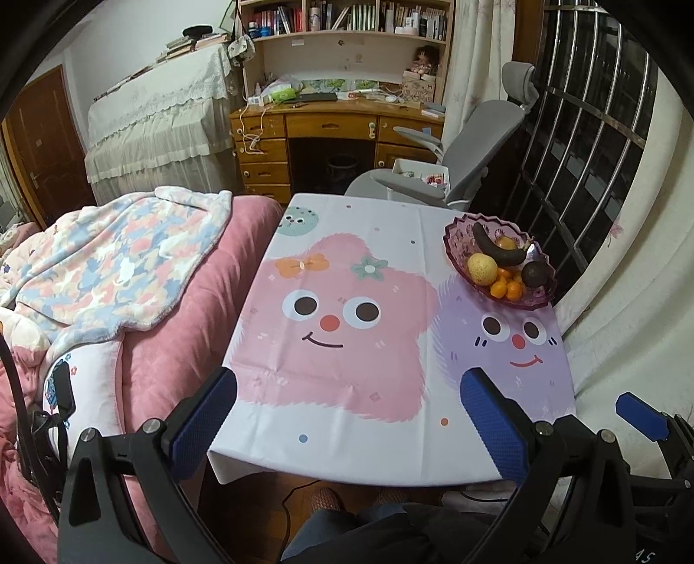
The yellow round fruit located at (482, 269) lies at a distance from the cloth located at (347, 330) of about 27.3cm.
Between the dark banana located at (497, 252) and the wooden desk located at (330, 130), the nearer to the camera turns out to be the dark banana.
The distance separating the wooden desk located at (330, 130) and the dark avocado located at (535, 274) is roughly 120.5cm.
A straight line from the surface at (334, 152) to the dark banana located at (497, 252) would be 157.4cm long.
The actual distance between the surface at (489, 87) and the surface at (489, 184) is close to 45.6cm.
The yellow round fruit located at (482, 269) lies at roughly 44.9cm from the camera.
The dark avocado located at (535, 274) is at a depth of 43.6cm.
